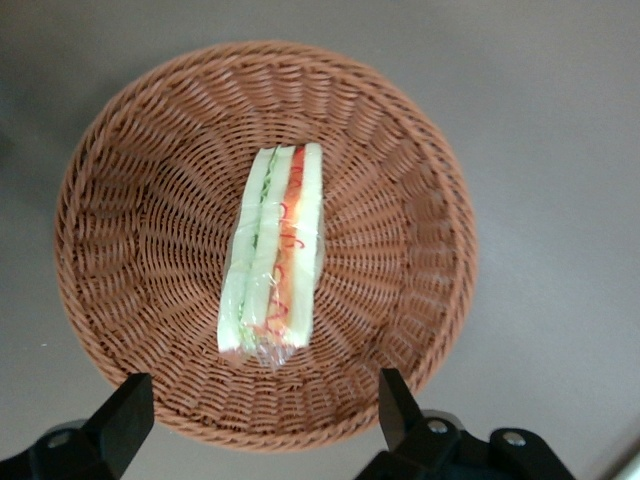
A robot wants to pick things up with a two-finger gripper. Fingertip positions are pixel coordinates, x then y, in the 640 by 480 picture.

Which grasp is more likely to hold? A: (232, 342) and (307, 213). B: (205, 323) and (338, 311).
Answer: B

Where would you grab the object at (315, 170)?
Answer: [[192, 284], [345, 274]]

